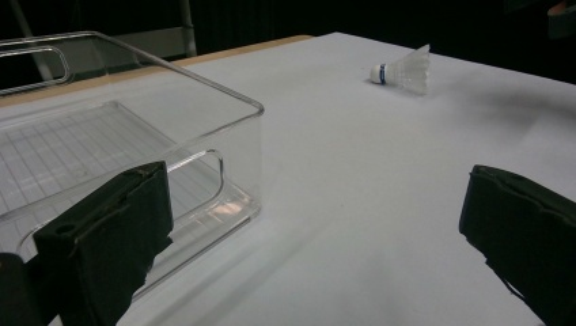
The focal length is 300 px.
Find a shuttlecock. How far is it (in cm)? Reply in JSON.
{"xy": [405, 69], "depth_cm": 41.0}
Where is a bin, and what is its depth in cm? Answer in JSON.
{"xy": [128, 148], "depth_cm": 26.7}
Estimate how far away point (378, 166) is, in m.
0.260
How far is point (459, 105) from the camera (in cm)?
37.8
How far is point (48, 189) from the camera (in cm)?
22.0
